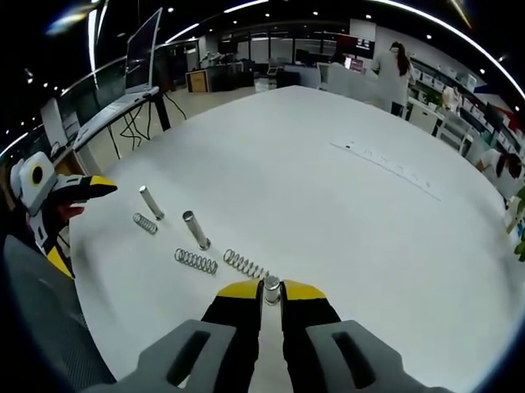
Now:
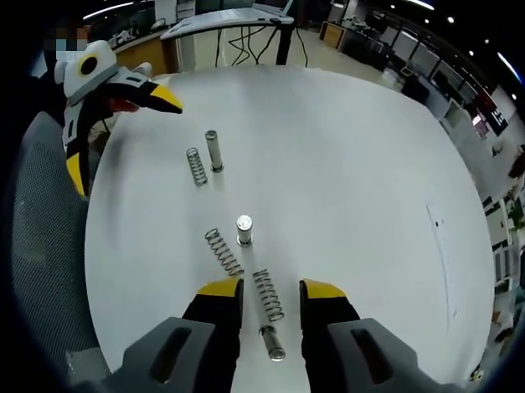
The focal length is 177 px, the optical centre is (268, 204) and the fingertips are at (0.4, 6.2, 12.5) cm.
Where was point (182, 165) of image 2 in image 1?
[136, 229]
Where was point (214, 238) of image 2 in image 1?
[184, 255]
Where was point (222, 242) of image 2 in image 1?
[190, 254]
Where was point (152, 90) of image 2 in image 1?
[90, 181]
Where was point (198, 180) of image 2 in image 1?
[151, 231]
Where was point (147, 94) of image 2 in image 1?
[87, 185]
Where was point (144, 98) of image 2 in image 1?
[86, 191]
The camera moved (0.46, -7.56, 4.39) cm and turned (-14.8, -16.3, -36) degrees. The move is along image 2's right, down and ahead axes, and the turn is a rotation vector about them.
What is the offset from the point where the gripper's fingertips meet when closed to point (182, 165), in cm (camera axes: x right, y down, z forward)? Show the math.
Same point in image 1: (136, 229)
Lens distortion: too large to triangulate
Depth by eye ≈ 20.7 cm
Right of the camera ≈ -11.0 cm
Down from the camera ≈ -5.0 cm
From the fingertips = (right, down, depth) - fingertips = (-11.0, -5.0, 20.7) - (0.4, 6.2, 12.5) = (-11.4, -11.2, 8.2) cm
Is that point where the fingertips would close? no
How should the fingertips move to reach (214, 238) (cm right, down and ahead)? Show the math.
Same point in image 1: (184, 255)
Lens distortion: large, but it has little effect on this depth
With the camera's turn undone = (184, 255) rotated by (14.8, 16.3, 36) degrees = (239, 170)
Disparity in y = 170 - 238 = -68 px
Pixels from centre = 170 - 204 = -34 px
Depth = (focal length * move down - pixels from centre * move ahead) / disparity = (177 * (-7.56) - (-34) * 4.39) / (-68) = (-1338.12 - (-149.26)) / (-68) = -1188.86 / (-68) = 17.5 cm
Right of the camera ≈ -5.5 cm
Down from the camera ≈ 3.5 cm
From the fingertips = (right, down, depth) - fingertips = (-5.5, 3.5, 17.5) - (0.4, 6.2, 12.5) = (-5.9, -2.7, 5.0) cm
Is that point where the fingertips would close? no
